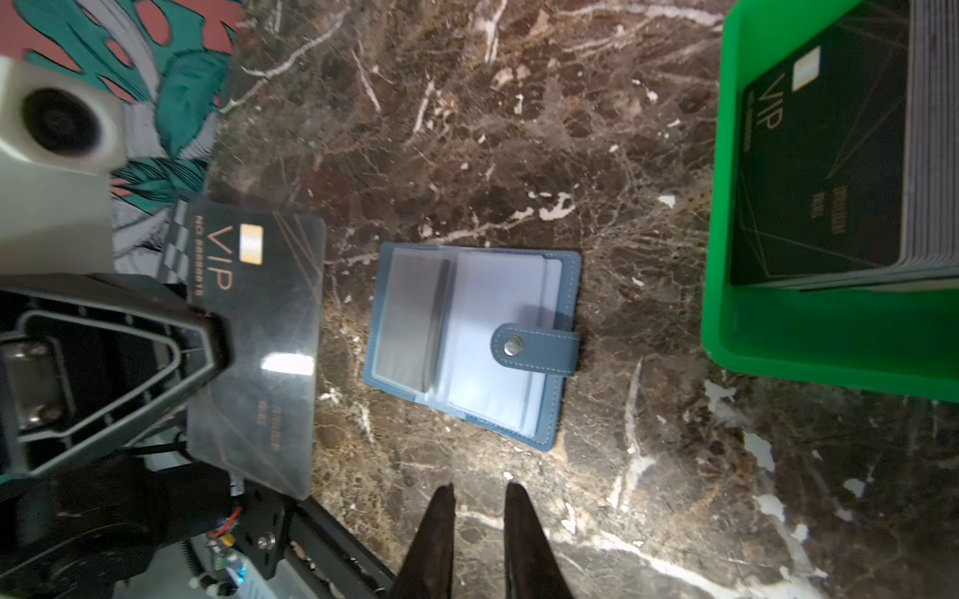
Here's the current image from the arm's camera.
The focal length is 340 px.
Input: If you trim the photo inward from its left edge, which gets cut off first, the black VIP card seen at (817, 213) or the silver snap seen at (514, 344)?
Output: The silver snap.
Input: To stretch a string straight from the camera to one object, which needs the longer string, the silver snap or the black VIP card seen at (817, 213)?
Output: The silver snap.
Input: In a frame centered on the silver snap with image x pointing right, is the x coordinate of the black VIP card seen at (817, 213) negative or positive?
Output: Positive.
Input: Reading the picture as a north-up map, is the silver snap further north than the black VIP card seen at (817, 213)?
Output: No.
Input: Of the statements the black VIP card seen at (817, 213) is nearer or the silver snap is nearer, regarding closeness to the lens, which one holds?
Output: The black VIP card is nearer.
